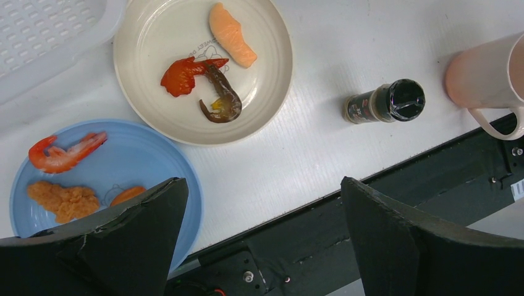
In this gripper camera view, is the black-lidded jar too wide to fit between fingers that open to 2 cm? Answer: Yes.
Please state how far the cream plate seen at (164, 35) has to travel left/right, up/down and forward/back, in directions relative to the camera, to get to the blue plate seen at (139, 158). Measure in cm. Answer: Left by 3.2 cm, down by 14.3 cm, forward by 0.7 cm.
To place the black-lidded jar at the horizontal centre of the image, should we move it left or right? Answer: Left.
For the cream plate seen at (164, 35) to reach the black-lidded jar, which vertical direction in the image does it need to move? Answer: Down.
